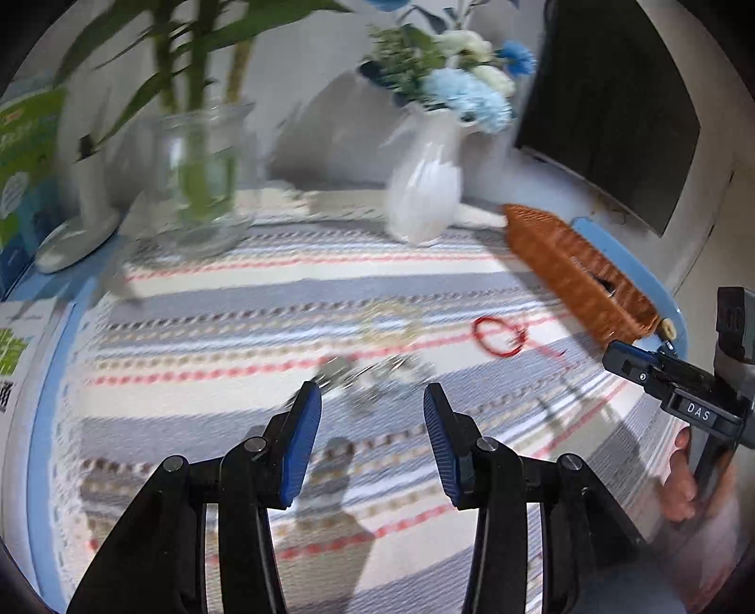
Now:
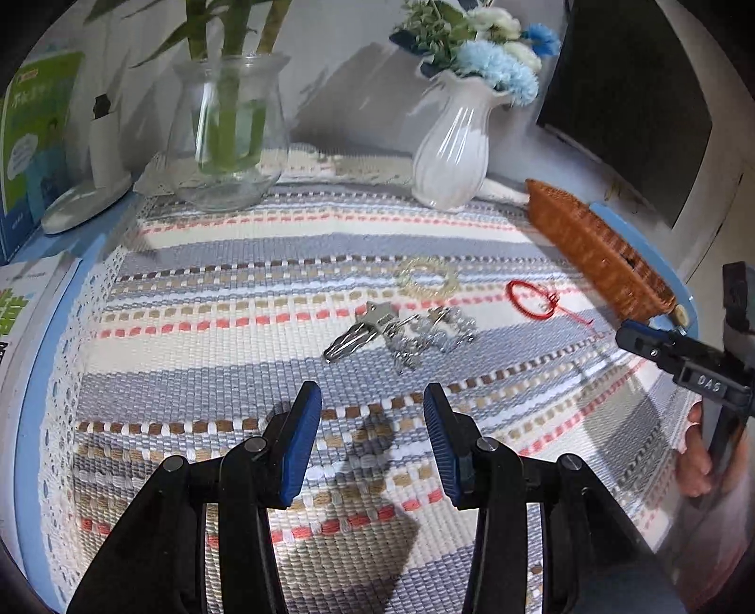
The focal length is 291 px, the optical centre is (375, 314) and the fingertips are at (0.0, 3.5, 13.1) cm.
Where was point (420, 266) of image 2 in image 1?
[386, 309]
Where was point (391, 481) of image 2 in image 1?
[344, 517]
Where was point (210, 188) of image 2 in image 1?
[190, 231]
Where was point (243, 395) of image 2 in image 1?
[219, 441]
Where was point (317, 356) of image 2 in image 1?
[281, 406]
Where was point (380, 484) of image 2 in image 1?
[334, 519]
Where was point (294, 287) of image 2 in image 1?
[262, 338]
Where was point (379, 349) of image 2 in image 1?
[336, 399]
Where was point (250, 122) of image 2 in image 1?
[222, 170]
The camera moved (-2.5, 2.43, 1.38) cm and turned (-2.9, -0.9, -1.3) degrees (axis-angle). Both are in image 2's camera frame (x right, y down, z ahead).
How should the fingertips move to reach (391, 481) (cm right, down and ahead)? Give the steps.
Same point in image 1: (344, 517)
Lens distortion: too large to triangulate
Depth by eye ≈ 12.0 cm
Right of the camera ≈ 0.8 cm
Down from the camera ≈ 7.9 cm
From the fingertips = (right, down, depth) − fingertips = (0.8, 7.9, 12.0) − (0.0, 3.5, 13.1) = (0.8, 4.4, -1.1) cm
Would closing now pinch that exact spot? no
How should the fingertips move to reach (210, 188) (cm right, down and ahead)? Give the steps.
Same point in image 1: (190, 231)
Lens distortion: too large to triangulate
Depth by eye ≈ 22.0 cm
Right of the camera ≈ -15.4 cm
Down from the camera ≈ -11.8 cm
From the fingertips = (right, down, depth) − fingertips = (-15.4, -11.8, 22.0) − (0.0, 3.5, 13.1) = (-15.4, -15.3, 8.9) cm
Would closing now pinch that exact spot? no
